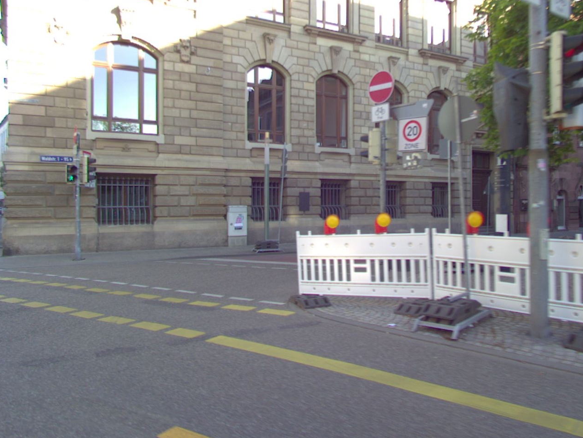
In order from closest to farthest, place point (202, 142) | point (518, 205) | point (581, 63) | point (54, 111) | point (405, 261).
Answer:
point (581, 63)
point (405, 261)
point (54, 111)
point (202, 142)
point (518, 205)

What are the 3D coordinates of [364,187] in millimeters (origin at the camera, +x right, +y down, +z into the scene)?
(3463, -1461, 21461)

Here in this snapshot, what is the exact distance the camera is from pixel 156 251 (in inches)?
643

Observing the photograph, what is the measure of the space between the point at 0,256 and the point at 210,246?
6.55 metres

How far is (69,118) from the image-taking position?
635 inches

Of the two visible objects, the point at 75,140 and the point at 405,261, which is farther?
the point at 75,140

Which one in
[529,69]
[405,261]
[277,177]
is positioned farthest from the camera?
[277,177]

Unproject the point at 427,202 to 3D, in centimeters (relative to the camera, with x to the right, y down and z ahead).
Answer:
(692, -83, 2294)

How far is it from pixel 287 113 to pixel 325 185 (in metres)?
3.69

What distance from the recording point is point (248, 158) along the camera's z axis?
19.0 metres

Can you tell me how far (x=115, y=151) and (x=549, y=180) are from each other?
49.9ft

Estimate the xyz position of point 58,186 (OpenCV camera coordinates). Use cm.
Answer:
(-786, -108, 1602)

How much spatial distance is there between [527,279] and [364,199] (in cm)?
1281

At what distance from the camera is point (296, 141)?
1993cm

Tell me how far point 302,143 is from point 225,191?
4.07 meters

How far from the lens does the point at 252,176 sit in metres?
19.6

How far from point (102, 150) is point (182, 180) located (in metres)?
2.89

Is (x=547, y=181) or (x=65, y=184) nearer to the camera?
(x=547, y=181)

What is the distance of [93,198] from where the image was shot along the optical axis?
646 inches

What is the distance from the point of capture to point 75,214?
641 inches

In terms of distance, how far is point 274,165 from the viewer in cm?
1934

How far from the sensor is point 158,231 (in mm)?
17338

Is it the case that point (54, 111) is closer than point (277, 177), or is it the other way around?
point (54, 111)
